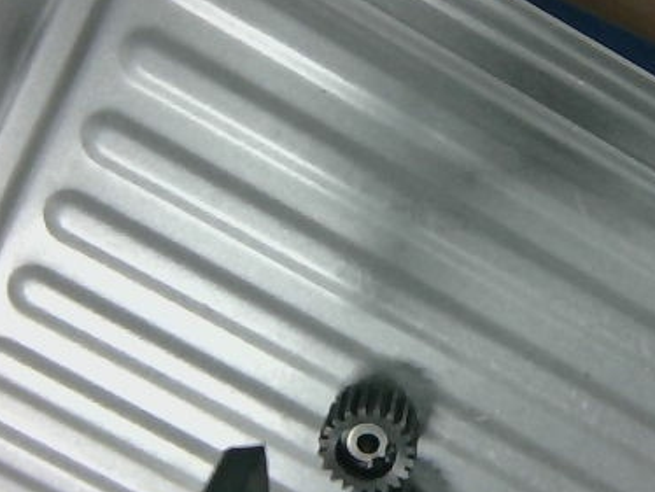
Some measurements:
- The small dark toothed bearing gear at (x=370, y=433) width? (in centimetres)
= 2.0
